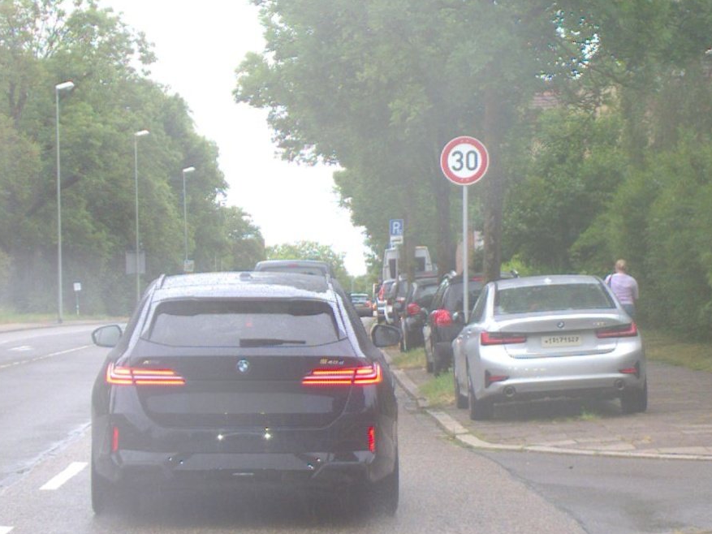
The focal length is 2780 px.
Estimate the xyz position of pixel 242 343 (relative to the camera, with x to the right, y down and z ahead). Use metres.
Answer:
(-0.65, 0.44, 15.96)

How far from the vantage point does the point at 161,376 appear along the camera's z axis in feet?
52.3

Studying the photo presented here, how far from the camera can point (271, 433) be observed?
52.2 ft

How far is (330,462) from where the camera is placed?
1594cm

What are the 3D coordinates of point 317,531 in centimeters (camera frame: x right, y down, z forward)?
(-22, 149, 1582)

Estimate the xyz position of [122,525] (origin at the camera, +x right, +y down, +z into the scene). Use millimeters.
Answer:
(-1330, 1467, 15832)

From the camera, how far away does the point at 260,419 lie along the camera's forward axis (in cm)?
1592

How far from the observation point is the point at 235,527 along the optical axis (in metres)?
15.9

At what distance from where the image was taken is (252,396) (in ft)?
52.2

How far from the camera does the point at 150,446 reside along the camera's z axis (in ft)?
52.4

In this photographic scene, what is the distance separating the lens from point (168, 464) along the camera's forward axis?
627 inches

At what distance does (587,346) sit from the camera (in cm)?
2787
